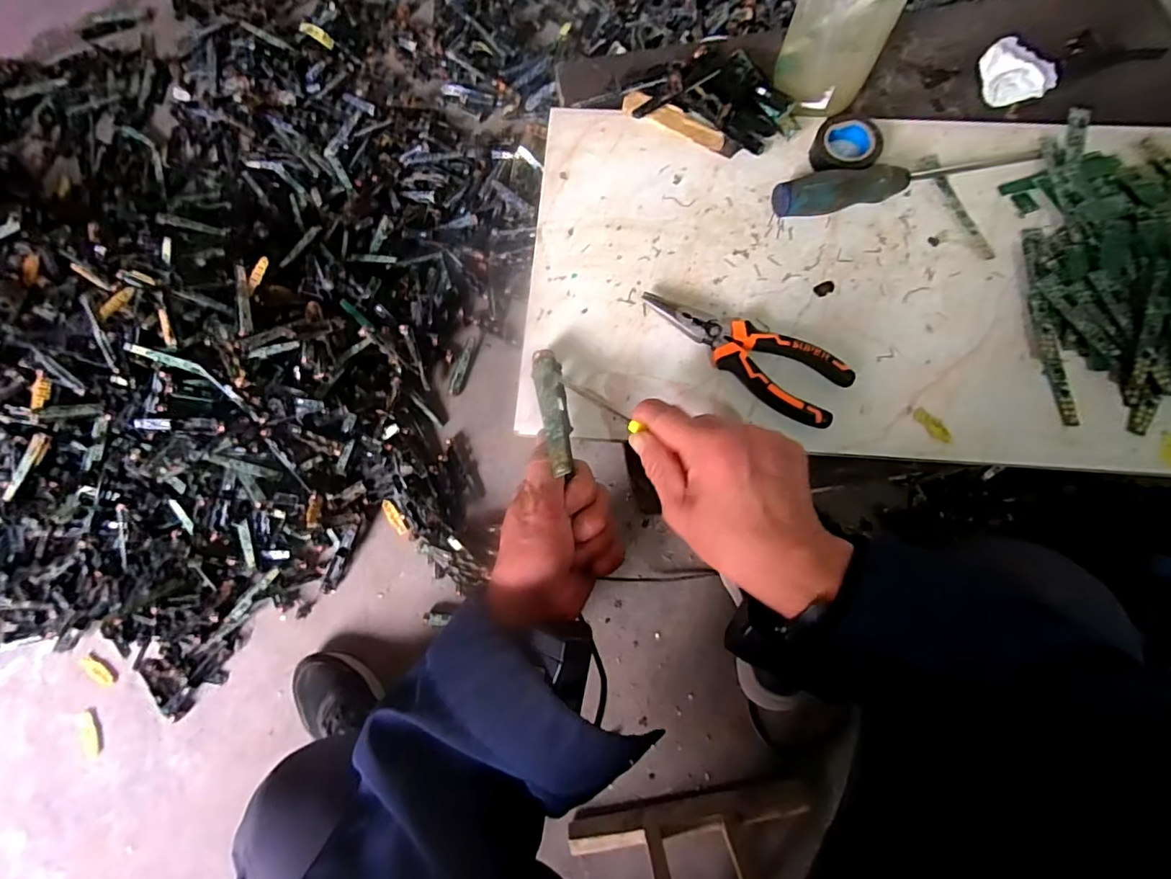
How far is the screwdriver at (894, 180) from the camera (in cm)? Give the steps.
Edge pixels: (769, 201), (1039, 156)
Actual size across the line of sight: about 21.8 cm
Size in the image = sqrt((1039 - 769)^2 + (201 - 156)^2) = 274 px
Focal length: about 530 px
Depth = focal length * actual size / size in the image = 530 * 21.8 / 274 = 42.2 cm
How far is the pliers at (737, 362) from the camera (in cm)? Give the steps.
Edge pixels: (656, 294), (843, 388)
Actual size across the line of sight: about 15.5 cm
Size in the image = sqrt((843 - 656)^2 + (388 - 294)^2) = 209 px
Depth = focal length * actual size / size in the image = 530 * 15.5 / 209 = 39.3 cm
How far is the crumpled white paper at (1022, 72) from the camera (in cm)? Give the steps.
Edge pixels: (977, 72), (1057, 72)
Actual size across the line of sight: about 7.0 cm
Size in the image = 1057 - 977 = 80 px
Depth = focal length * actual size / size in the image = 530 * 7.0 / 80 = 46.4 cm
